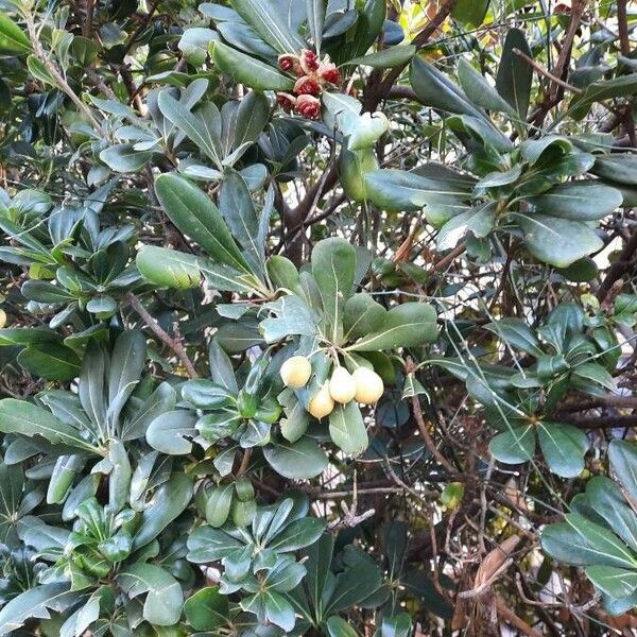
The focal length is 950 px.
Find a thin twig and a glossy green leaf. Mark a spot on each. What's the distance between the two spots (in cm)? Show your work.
Thin twig: at (57, 73), depth ≈ 43.5 cm
Glossy green leaf: at (416, 193), depth ≈ 37.0 cm
Difference across the image ≈ 17.0 cm
Depth difference = 43.5 - 37.0 = 6.5 cm
Straight-line distance = √(difference across the image² + depth difference²) = √(17.0² + 6.5²) = 18.2 cm
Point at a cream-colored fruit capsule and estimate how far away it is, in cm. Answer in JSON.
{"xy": [367, 385], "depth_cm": 35.5}
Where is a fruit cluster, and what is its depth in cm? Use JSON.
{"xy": [333, 386], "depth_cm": 35.4}
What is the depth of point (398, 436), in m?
0.514
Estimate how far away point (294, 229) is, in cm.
49.6
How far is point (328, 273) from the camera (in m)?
0.353
